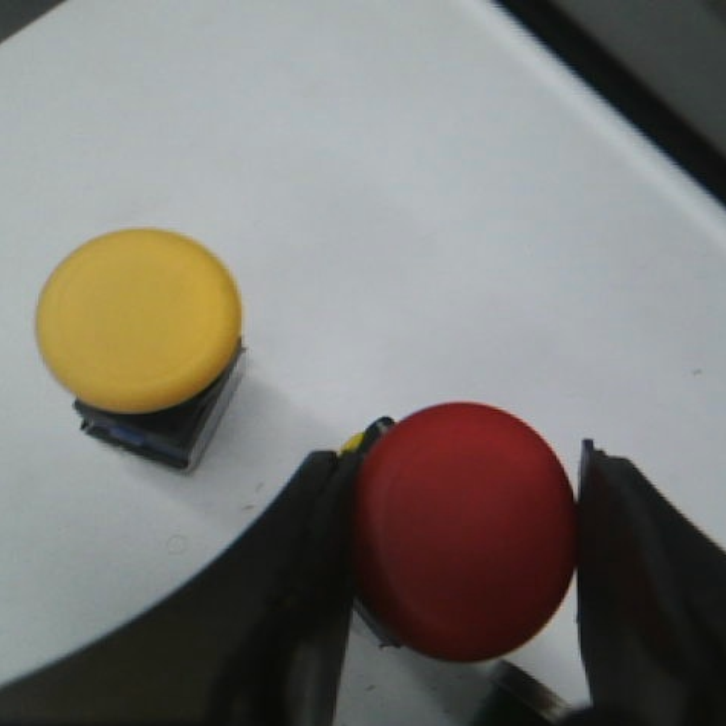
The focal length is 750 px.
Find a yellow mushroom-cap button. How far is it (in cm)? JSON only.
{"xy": [138, 321], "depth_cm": 15.2}
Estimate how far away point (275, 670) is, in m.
0.076
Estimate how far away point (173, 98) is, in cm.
24.8
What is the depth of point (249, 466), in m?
0.219
